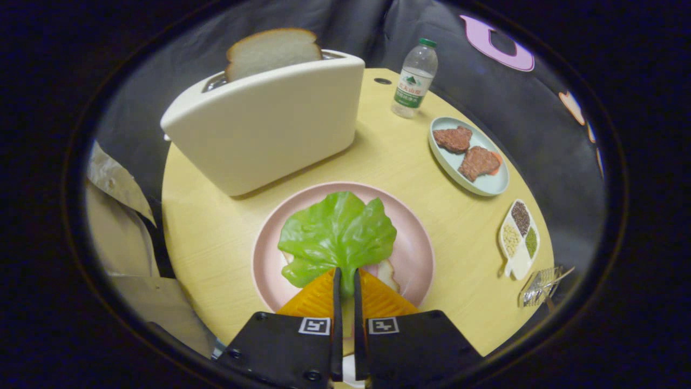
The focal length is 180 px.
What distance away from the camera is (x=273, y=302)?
0.480 ft

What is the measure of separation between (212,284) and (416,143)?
0.41 meters

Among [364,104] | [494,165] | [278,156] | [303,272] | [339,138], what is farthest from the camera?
[364,104]

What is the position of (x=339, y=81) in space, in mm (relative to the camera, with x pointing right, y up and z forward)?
(-10, 125, 125)

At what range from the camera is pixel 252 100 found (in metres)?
0.10

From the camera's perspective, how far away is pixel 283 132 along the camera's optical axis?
152 mm

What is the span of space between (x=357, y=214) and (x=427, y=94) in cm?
49.8

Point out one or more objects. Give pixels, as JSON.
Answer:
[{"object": "water bottle", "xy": [414, 79]}]

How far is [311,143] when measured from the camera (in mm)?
192

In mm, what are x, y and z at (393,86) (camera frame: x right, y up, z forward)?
(124, 373, 386)

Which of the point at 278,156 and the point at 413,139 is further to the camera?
the point at 413,139

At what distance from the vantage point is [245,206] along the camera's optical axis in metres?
0.21

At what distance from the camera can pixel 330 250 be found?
0.14 m

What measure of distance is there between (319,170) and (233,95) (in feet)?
0.55

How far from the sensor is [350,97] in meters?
0.15

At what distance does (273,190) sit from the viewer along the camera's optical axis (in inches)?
8.76

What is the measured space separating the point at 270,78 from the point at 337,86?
6.5cm

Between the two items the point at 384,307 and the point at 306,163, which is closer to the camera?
the point at 384,307
